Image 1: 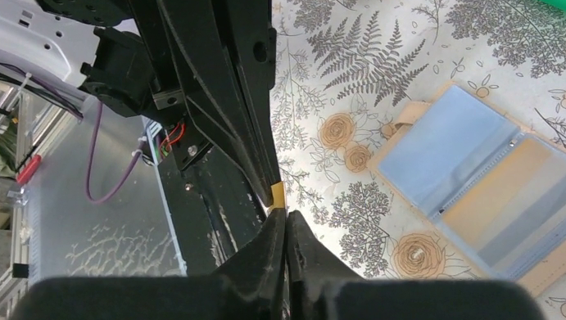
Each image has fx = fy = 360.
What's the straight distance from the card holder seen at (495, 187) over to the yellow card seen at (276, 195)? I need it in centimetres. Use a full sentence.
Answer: From the card holder seen at (495, 187) to the yellow card seen at (276, 195) it is 17.1 cm.
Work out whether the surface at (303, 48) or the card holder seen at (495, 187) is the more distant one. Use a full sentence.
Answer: Checking the surface at (303, 48) against the card holder seen at (495, 187), the farther from the camera turns out to be the surface at (303, 48).
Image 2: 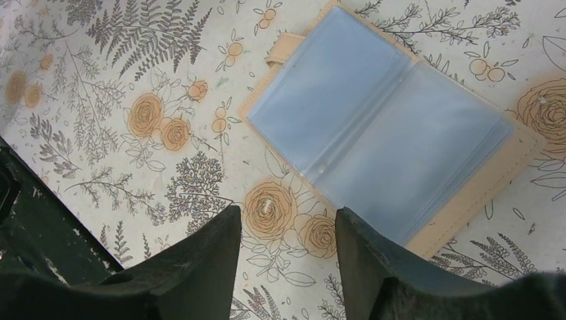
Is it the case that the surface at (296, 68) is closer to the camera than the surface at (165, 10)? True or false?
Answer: True.
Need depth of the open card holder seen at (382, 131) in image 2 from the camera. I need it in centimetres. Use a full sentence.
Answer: The scene depth at the open card holder seen at (382, 131) in image 2 is 20.8 cm.
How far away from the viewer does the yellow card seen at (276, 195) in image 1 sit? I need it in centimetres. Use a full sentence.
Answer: From where the picture was taken, the yellow card seen at (276, 195) in image 1 is about 19.3 cm away.
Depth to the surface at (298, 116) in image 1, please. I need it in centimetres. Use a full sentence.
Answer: The camera sees the surface at (298, 116) in image 1 at a depth of 40.1 cm.
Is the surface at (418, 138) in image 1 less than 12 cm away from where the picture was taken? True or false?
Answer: False.
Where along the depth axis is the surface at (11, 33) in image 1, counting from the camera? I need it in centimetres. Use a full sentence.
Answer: In camera coordinates, the surface at (11, 33) in image 1 has a depth of 36.3 cm.
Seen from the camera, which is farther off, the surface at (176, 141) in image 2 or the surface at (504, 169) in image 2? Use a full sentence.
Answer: Comparing how far the surface at (176, 141) in image 2 and the surface at (504, 169) in image 2 are from the camera, the farther is the surface at (176, 141) in image 2.
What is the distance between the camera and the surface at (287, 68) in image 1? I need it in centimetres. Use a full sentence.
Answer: The distance from the camera to the surface at (287, 68) in image 1 comes out to 43.7 cm.
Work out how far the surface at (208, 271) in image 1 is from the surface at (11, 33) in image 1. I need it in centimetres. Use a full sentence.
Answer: Taking depth into account, the surface at (208, 271) in image 1 and the surface at (11, 33) in image 1 are 31.8 cm apart.
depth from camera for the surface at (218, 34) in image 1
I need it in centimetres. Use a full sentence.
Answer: Seen from the camera, the surface at (218, 34) in image 1 lies at a depth of 16.6 cm.
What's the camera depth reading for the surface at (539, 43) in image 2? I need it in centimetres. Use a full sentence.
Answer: The estimated depth of the surface at (539, 43) in image 2 from the camera is 18.8 cm.
